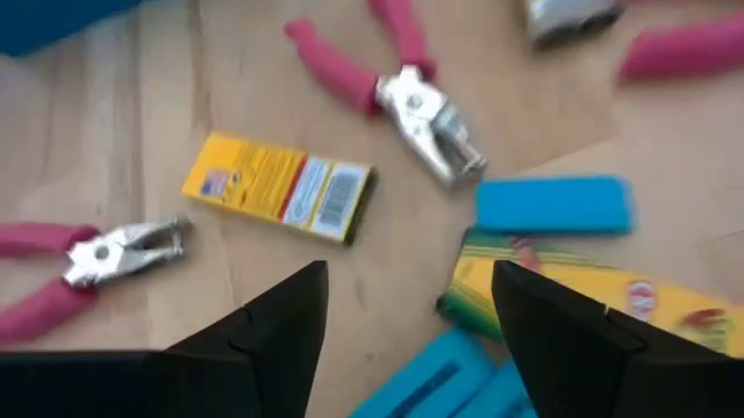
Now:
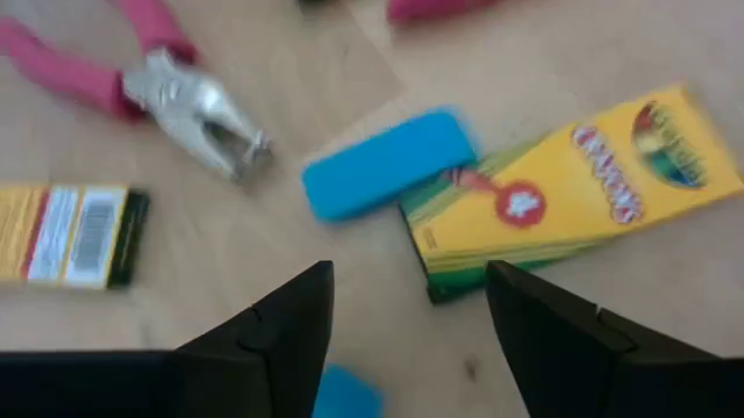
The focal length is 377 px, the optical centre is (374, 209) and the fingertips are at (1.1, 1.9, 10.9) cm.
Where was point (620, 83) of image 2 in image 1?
out of view
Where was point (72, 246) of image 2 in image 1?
[320, 204]
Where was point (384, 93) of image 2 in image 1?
[593, 135]
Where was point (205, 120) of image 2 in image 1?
[439, 131]
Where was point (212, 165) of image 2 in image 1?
[436, 170]
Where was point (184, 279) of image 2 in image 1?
[396, 251]
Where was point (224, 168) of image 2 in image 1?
[446, 175]
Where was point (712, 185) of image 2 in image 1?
out of view
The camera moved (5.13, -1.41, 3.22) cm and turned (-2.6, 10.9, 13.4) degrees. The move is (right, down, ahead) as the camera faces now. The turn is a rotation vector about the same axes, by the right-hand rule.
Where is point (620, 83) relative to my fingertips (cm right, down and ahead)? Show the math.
Same point in image 1: out of view, so can't triangulate
Depth by eye ≈ 13.1 cm
Right of the camera = (x - centre x) · depth / focal length = (620 - 374) · 13.1 / 377 = 8.5 cm
Down from the camera = (y - centre y) · depth / focal length = (83 - 209) · 13.1 / 377 = -4.4 cm
From the fingertips = (right, down, depth) - fingertips = (8.5, -4.4, 13.1) - (1.1, 1.9, 10.9) = (7.4, -6.3, 2.2) cm
Between the fingers? no
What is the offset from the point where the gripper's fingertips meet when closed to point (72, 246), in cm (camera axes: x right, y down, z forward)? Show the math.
Same point in image 1: (320, 204)
Lens distortion: small
Without the rotation = (320, 204) rotated by (2.6, -10.9, -13.4) degrees = (243, 208)
Disparity in x = 243 - 72 = 171 px
Pixels from centre = 243 - 374 = -131 px
Depth = (focal length · move right - pixels from centre · move ahead) / disparity = (377 · 5.13 - (-131) · 3.22) / 171 = (1934.01 - (-421.82)) / 171 = 2355.83 / 171 = 13.8 cm
Right of the camera = (x - centre x) · depth / focal length = (72 - 374) · 13.8 / 377 = -11.1 cm
Down from the camera = (y - centre y) · depth / focal length = (246 - 209) · 13.8 / 377 = 1.4 cm
From the fingertips = (right, down, depth) - fingertips = (-11.1, 1.4, 13.8) - (1.1, 1.9, 10.9) = (-12.2, -0.5, 2.9) cm
Between the fingers? no
